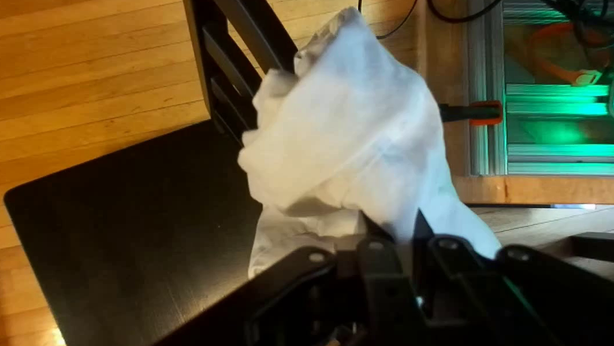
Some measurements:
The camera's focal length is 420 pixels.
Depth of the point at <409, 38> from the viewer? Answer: 1.233 m
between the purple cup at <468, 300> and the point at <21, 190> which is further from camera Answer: can't see any purple cup
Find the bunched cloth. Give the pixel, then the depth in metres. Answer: <340, 137>, 0.148 m
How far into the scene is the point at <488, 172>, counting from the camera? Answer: 0.509 m
